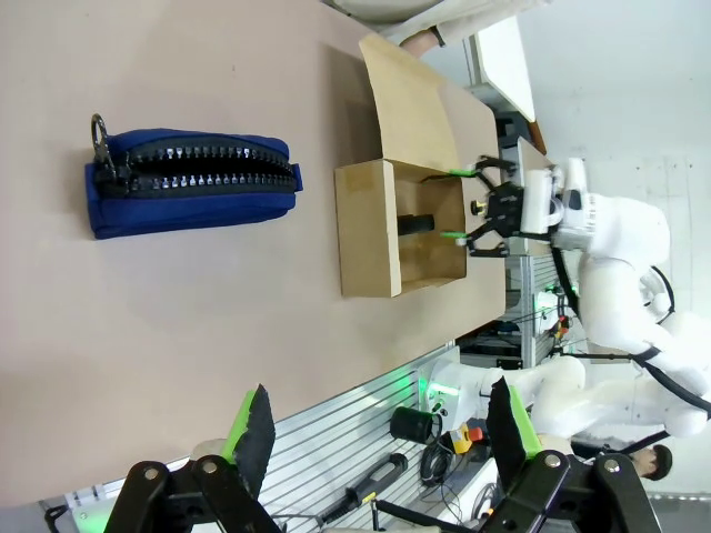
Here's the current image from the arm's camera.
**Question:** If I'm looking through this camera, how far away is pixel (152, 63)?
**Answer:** 343 millimetres

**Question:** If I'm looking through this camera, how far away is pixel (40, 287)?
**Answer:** 272 millimetres

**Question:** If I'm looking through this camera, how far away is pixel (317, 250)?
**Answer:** 534 millimetres

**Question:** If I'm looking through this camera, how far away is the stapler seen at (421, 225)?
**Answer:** 657 millimetres

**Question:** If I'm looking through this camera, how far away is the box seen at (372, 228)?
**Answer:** 526 millimetres

